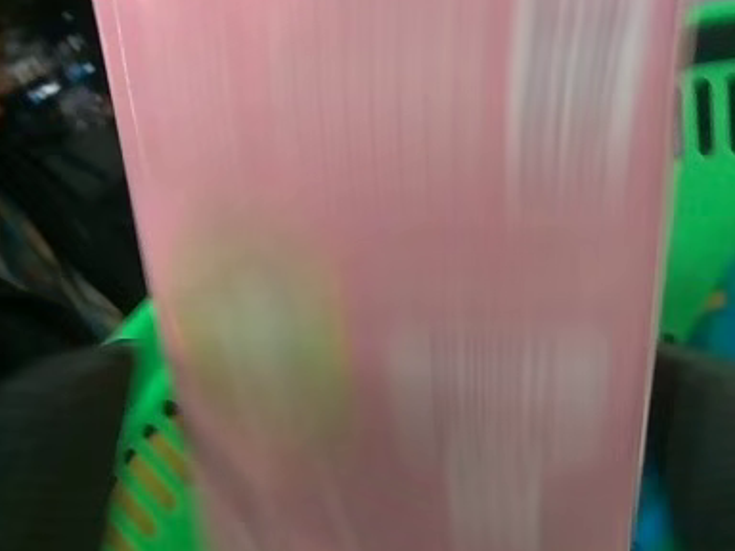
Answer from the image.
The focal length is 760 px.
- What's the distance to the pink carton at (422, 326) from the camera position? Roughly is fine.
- Seen from the camera, the pink carton at (422, 326) lies at a depth of 3 inches.
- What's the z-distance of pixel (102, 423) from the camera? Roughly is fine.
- Pixel (102, 423) appears at a camera distance of 3 inches.
